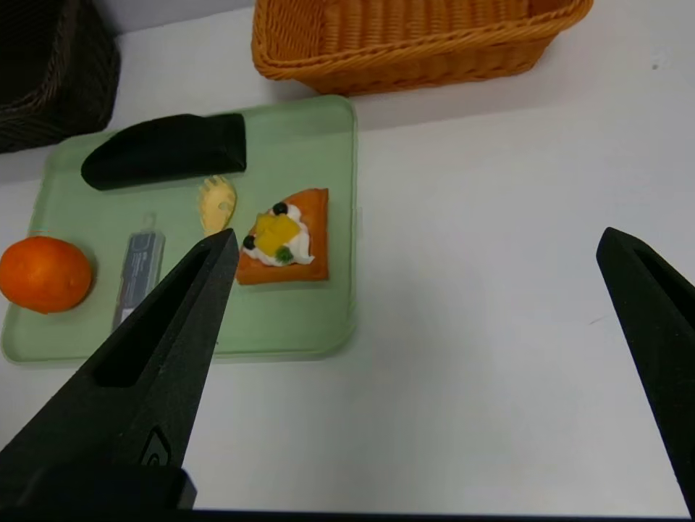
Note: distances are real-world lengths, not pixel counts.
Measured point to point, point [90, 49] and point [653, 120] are 58.5 cm apart.
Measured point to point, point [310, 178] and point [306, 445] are 24.4 cm apart.
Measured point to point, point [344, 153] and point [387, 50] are 10.7 cm apart.
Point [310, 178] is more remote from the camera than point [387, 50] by 7.6 cm.
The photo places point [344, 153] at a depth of 46.0 cm.
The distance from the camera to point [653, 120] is 38.4 cm.
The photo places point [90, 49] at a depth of 54.5 cm.
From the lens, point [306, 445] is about 38.6 cm away.
